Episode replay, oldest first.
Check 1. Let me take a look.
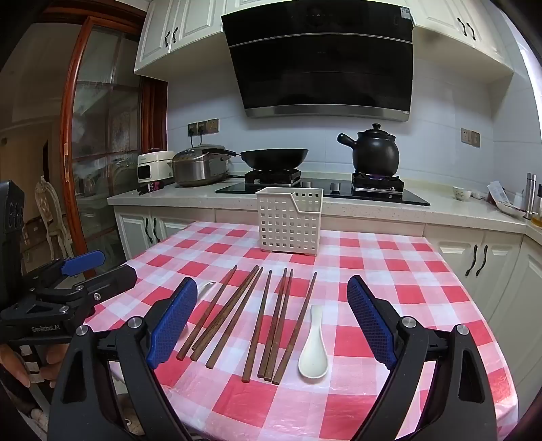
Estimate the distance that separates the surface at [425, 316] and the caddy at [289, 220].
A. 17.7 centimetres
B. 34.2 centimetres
B

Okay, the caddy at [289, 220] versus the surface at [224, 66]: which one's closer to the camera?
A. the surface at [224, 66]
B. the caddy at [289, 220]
B

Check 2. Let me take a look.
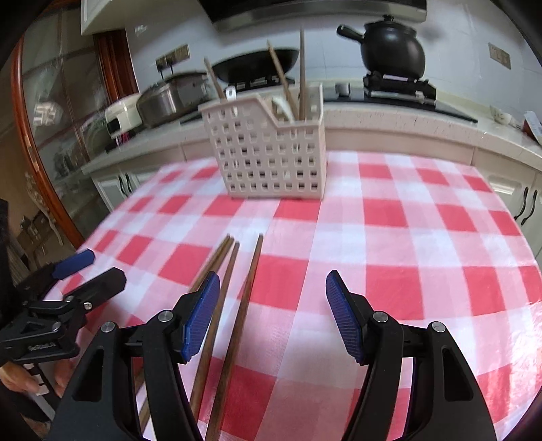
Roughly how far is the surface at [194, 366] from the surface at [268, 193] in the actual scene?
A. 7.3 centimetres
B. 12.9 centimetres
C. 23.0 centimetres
C

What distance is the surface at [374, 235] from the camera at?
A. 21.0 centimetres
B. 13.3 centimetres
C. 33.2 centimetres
A

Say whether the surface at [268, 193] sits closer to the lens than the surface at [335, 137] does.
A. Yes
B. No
A

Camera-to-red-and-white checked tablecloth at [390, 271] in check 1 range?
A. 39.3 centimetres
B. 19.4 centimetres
A

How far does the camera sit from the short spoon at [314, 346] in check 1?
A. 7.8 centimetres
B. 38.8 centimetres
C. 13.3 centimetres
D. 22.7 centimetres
D

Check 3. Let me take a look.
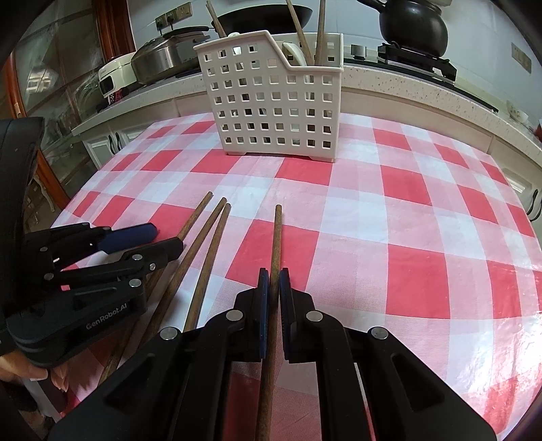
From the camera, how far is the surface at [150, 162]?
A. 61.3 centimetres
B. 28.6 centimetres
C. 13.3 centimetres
B

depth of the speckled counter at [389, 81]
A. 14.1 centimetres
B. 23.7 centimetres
B

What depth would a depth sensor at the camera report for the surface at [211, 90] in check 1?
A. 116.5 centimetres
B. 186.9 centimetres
A

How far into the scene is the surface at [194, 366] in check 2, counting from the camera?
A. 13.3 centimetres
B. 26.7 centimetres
A

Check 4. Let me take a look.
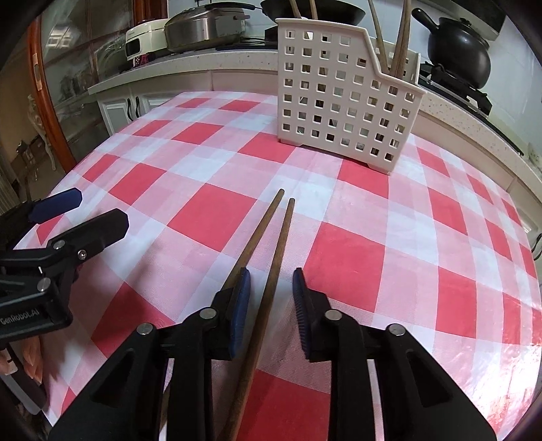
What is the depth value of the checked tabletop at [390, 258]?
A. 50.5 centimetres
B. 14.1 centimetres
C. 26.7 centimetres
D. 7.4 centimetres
B

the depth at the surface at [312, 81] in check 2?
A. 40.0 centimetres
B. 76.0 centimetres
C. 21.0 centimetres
B

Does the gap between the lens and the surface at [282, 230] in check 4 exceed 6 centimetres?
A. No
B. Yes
B

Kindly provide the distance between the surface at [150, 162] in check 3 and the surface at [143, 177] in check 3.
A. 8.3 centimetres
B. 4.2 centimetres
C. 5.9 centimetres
B

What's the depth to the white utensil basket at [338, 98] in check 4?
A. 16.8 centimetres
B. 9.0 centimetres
A

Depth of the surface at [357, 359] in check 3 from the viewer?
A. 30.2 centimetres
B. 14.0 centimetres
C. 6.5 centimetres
C

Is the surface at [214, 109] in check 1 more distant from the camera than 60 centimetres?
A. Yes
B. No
A

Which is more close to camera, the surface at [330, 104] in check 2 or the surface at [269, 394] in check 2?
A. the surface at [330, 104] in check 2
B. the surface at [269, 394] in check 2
B

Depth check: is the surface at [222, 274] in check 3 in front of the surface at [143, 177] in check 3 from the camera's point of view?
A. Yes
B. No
A

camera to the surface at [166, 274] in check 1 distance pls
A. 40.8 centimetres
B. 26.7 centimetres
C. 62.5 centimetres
A

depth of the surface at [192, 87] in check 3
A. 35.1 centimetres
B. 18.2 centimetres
A

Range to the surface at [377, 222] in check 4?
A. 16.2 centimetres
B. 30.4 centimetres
A

